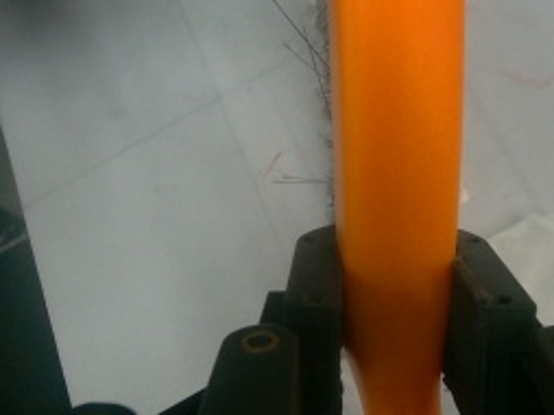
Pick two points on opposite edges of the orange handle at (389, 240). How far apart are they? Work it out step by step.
Physical span ≈ 2.2 cm
Edges: (339, 240), (454, 240)
Apparent span = 454 - 339 = 115 px
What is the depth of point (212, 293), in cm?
18.8
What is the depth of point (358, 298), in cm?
9.0
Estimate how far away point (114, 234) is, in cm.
20.4
